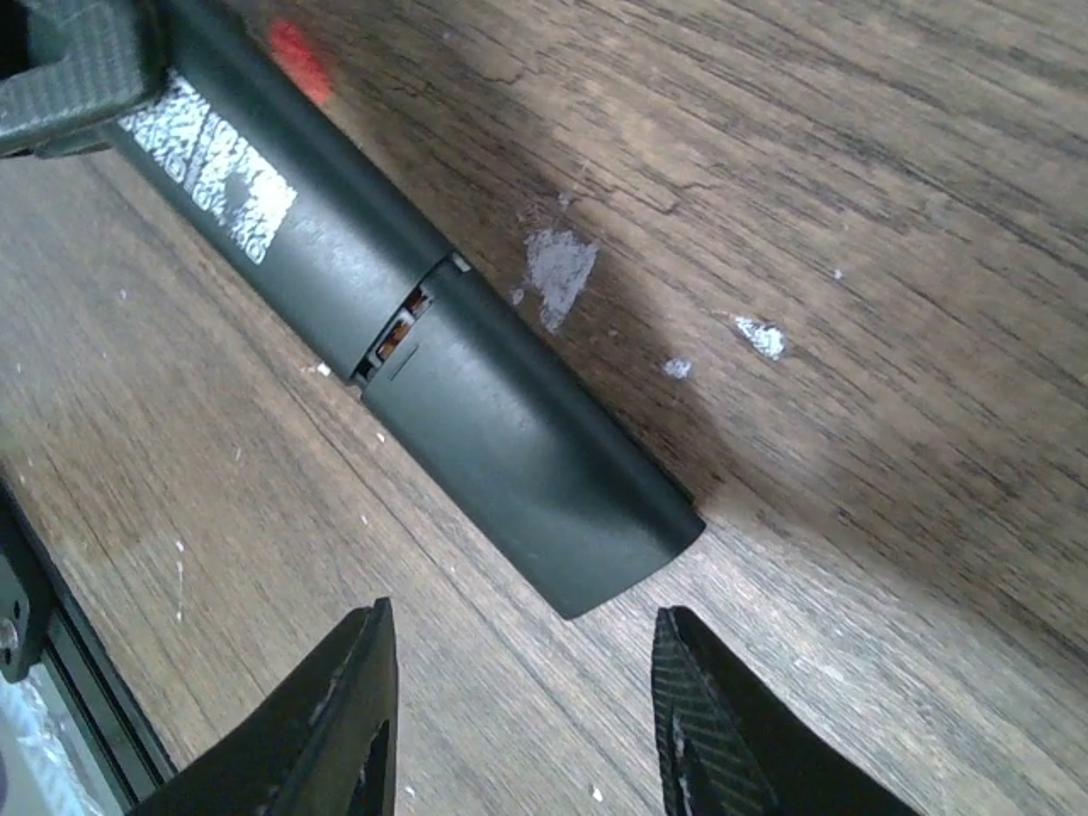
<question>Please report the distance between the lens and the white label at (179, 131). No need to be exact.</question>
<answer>5 inches</answer>
